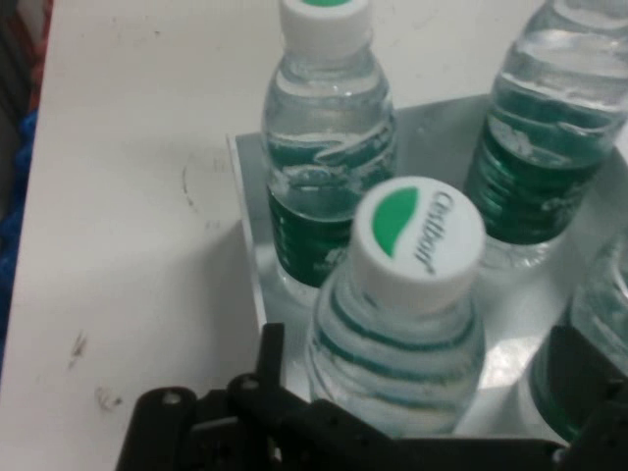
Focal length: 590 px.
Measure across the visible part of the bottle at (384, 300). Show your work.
Real span ≈ 5.0 cm
Edges: (326, 283), (482, 328)
Span in the image = √((482 - 326)² + (328 - 283)²) = 162 px
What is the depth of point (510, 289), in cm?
35.1
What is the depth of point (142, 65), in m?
0.483
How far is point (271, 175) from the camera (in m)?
0.267
